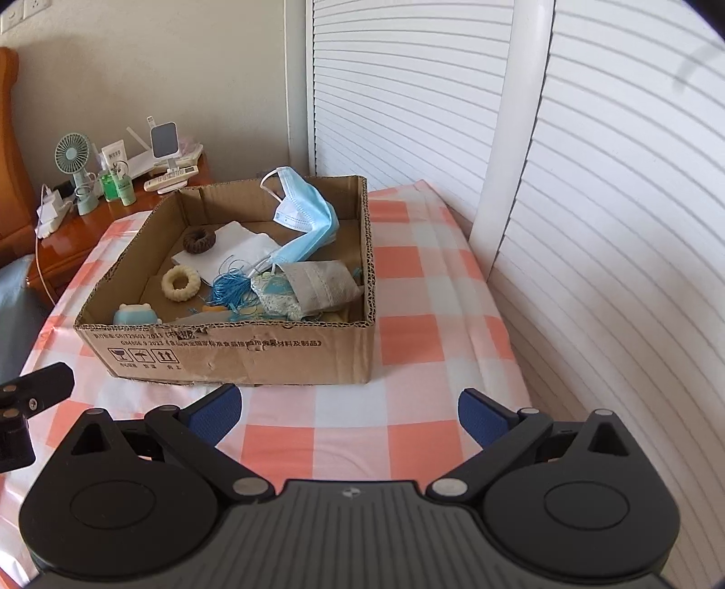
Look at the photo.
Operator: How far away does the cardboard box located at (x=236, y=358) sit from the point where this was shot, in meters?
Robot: 0.239 meters.
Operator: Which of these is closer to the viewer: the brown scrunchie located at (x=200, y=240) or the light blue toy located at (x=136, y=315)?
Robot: The light blue toy.
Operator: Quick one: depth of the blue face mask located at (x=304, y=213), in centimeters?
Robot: 35.7 centimeters.
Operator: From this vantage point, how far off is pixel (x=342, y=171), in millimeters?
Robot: 838 millimeters.
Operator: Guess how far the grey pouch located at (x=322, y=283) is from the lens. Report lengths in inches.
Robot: 11.1 inches.
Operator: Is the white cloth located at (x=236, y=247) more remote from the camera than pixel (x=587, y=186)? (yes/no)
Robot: Yes.
